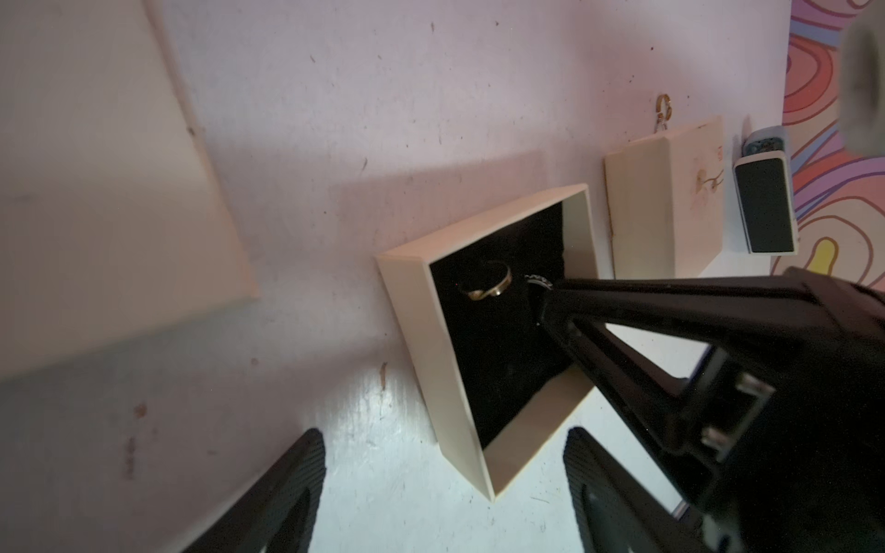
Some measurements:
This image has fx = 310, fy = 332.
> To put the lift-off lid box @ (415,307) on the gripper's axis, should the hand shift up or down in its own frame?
up
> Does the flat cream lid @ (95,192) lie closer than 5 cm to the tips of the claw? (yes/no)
no
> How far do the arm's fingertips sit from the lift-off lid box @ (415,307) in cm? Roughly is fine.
4
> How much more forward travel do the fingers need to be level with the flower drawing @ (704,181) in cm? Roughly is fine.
13
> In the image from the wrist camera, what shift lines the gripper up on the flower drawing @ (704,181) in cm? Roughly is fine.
right: 16, up: 5
